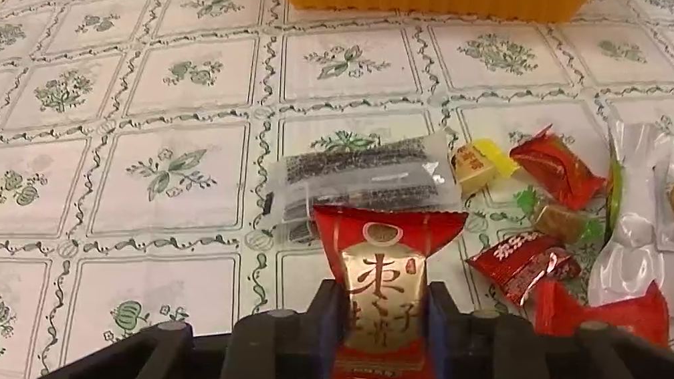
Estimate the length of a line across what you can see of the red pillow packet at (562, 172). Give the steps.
Physical size: about 4.3 cm
Opposite edges: (528, 139), (590, 199)
Size in pixels = sqrt((590 - 528)^2 + (199 - 139)^2) = 86 px
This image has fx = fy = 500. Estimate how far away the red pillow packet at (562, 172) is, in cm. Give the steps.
Distance = focal length * physical size / size in pixels = 500 * 4.3 / 86 = 25.0 cm
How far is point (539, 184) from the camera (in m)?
0.25
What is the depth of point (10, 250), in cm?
20.5
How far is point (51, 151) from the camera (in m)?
0.25
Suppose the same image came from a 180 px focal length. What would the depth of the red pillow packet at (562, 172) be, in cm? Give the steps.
Distance = focal length * physical size / size in pixels = 180 * 4.3 / 86 = 9.0 cm
